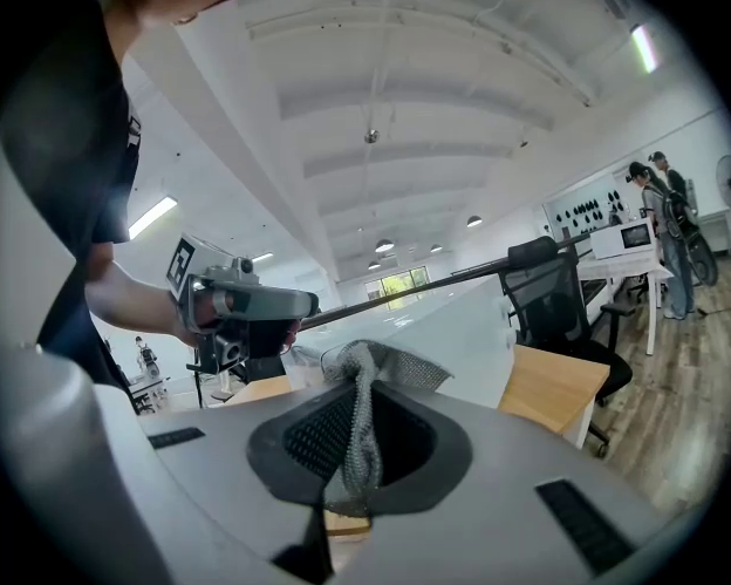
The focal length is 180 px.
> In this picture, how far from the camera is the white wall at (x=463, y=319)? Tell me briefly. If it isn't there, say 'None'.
Somewhere near 0.22 m.
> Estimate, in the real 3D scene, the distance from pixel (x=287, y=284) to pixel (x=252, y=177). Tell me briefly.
About 4.84 m, straight-line.
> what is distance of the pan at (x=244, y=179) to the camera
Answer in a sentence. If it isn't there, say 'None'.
None
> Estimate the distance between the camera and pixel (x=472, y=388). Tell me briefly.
Maybe 0.21 m.
